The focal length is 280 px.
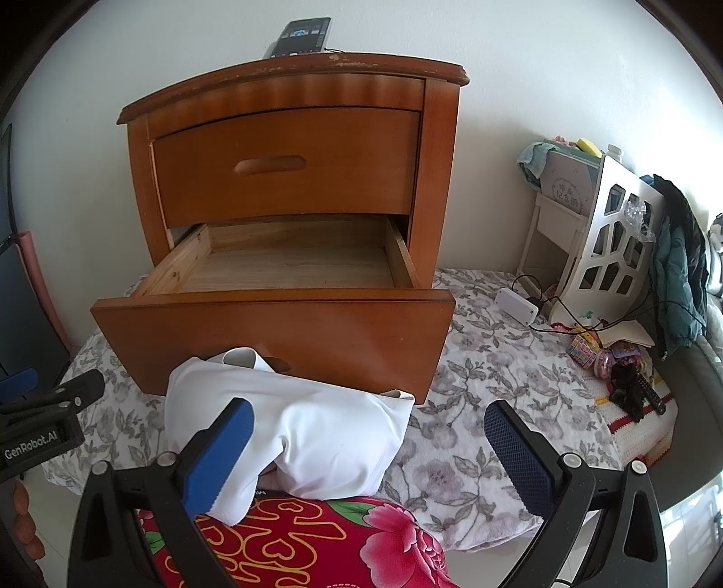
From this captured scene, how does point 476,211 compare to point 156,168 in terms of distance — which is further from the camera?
point 476,211

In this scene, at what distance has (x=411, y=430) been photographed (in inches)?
15.86

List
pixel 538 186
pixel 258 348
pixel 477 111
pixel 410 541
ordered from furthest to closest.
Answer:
pixel 538 186 > pixel 477 111 > pixel 258 348 > pixel 410 541

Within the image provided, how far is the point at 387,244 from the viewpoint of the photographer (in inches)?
18.23

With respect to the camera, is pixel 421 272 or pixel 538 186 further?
pixel 538 186

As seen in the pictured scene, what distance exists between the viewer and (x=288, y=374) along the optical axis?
0.849 feet

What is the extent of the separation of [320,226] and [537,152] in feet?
1.932

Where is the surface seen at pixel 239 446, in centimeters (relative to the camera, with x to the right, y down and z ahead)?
(-5.0, 5.0, 9.2)

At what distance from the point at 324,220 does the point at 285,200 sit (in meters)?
0.133

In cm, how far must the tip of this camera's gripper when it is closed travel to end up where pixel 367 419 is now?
10.6

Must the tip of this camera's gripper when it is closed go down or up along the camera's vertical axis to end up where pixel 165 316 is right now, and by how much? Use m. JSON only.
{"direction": "up", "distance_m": 0.038}

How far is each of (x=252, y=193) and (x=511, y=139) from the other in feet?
2.289

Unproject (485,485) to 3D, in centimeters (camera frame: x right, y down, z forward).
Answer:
(17.3, 24.3, 32.5)

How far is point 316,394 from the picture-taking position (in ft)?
0.700

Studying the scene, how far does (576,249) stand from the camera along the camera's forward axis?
21.62 inches

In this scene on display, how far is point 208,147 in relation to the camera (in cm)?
27.6

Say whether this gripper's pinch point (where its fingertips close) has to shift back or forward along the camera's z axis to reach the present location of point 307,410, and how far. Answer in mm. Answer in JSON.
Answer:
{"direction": "forward", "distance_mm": 62}

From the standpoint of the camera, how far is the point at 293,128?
27.9 centimetres

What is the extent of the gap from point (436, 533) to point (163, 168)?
0.630 metres

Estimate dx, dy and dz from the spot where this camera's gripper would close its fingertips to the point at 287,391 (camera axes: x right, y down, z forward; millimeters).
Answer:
(-62, 20, 73)

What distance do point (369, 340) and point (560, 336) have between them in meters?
0.599

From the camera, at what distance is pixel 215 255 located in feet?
1.538

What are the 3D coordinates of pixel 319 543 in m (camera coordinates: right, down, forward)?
(-0.033, 0.158, 0.145)

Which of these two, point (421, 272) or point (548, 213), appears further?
point (548, 213)

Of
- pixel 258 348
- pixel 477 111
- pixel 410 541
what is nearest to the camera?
pixel 410 541

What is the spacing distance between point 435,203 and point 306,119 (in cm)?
20.5

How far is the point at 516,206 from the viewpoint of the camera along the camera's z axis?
2.310ft
